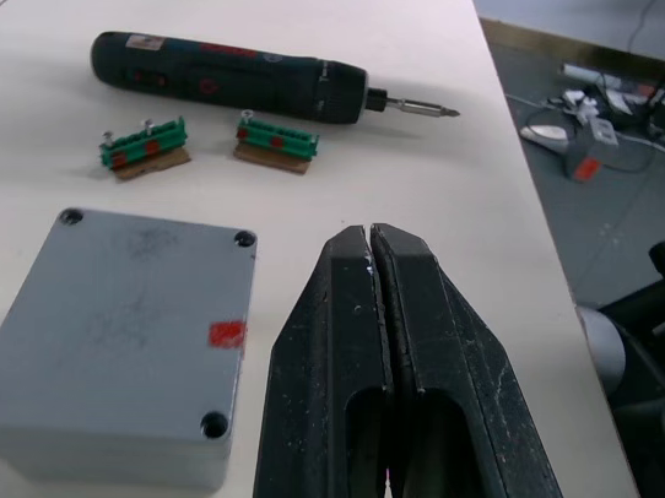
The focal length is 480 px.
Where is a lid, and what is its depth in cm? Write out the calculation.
Pixel: (124, 328)
Edge pixels: (8, 315), (240, 345)
Span in the image = sqrt((240 - 8)^2 + (345 - 315)^2) = 234 px
True span: about 6.8 cm
Depth = focal length * true span / span in the image = 480 * 6.8 / 234 = 13.9 cm
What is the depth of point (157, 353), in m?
0.142
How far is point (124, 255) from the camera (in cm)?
16.1
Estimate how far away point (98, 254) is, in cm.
15.9
